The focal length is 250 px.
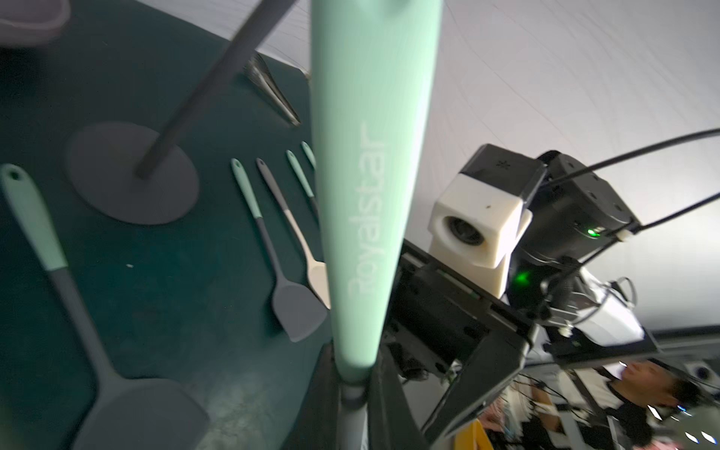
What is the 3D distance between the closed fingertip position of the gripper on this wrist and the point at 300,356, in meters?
0.38

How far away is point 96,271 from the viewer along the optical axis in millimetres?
267

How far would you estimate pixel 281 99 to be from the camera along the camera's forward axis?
2.035ft

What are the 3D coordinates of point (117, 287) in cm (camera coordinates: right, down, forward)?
(-26.0, 7.2, 27.5)

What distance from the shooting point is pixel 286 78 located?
2.330ft

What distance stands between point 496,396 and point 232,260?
0.37 metres

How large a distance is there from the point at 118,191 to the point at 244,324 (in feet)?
0.74

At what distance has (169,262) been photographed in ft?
1.06

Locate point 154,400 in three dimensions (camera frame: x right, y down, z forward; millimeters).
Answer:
(-213, 181, 267)

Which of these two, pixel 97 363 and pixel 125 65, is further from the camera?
pixel 125 65

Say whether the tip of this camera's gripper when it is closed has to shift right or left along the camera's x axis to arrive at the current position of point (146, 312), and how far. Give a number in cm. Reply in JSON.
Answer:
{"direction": "left", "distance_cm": 23.8}

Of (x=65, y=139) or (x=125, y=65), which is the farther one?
(x=125, y=65)

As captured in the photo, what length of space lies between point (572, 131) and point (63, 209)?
0.89 meters

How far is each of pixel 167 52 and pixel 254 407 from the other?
54.7 cm

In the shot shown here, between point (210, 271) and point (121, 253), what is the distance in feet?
0.33

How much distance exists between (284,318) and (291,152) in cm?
36.0

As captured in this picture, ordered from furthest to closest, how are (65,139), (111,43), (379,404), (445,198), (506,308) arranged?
(111,43), (65,139), (506,308), (445,198), (379,404)

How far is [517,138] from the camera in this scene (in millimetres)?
638

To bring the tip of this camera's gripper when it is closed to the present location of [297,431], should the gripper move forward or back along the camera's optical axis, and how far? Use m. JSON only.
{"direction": "back", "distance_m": 0.038}

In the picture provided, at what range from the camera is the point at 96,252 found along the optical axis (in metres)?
0.27

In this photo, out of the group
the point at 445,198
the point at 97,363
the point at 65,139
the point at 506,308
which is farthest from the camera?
the point at 65,139

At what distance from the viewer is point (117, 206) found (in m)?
0.30

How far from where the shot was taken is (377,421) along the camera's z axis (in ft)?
0.20

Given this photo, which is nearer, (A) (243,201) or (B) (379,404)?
(B) (379,404)

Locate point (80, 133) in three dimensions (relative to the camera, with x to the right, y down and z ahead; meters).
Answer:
(-0.325, -0.092, 0.297)

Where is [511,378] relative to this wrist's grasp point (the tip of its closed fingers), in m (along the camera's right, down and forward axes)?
(0.091, 0.038, 0.052)

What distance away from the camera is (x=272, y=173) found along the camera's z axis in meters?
0.53
